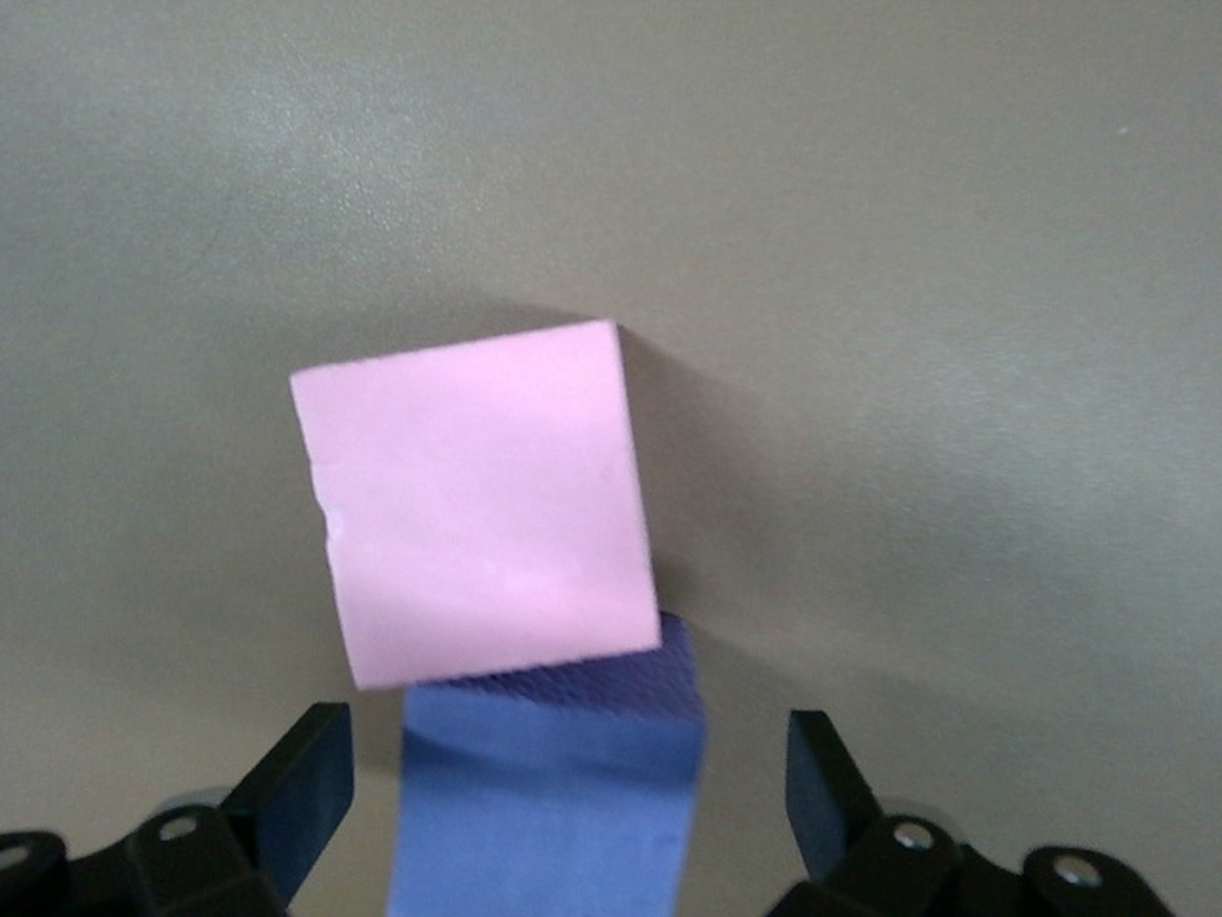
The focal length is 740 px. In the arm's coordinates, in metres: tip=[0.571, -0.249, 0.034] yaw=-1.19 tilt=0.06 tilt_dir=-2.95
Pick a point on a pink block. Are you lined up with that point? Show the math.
Pink block: pixel (478, 486)
Spot straight below the gripper: (570, 746)
Gap right in the picture ~ -0.013 m
Gap up in the picture ~ 0.064 m
Picture right, in the arm's axes = (cos(yaw), sin(yaw)) = (cos(-1.19), sin(-1.19)) = (0.372, -0.928)
Picture up, in the arm's axes = (-sin(yaw), cos(yaw)) = (0.928, 0.372)
Move = gap right * picture right + gap up * picture up = -0.013 * (0.372, -0.928) + 0.064 * (0.928, 0.372) = (0.055, 0.036) m
New position = tip + move = (0.571, -0.249) + (0.055, 0.036) = (0.626, -0.213) m
Distance to move = sqrt(0.055**2 + 0.036**2) = 0.066 m
Lined up (within 0.02 m)? 0.066 >= 0.02, so no
